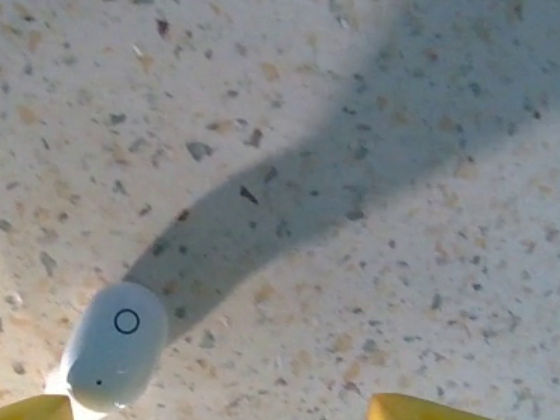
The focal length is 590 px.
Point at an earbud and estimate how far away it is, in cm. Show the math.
Pixel: (110, 357)
Edges: (84, 407), (147, 290)
Apparent size = sqrt((147 - 84)^2 + (407 - 290)^2) = 133 px
Physical size: about 2.2 cm
Distance = focal length * physical size / apparent size = 590 * 2.2 / 133 = 9.8 cm
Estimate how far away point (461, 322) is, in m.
0.119
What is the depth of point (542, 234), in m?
0.117
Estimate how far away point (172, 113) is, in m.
0.099
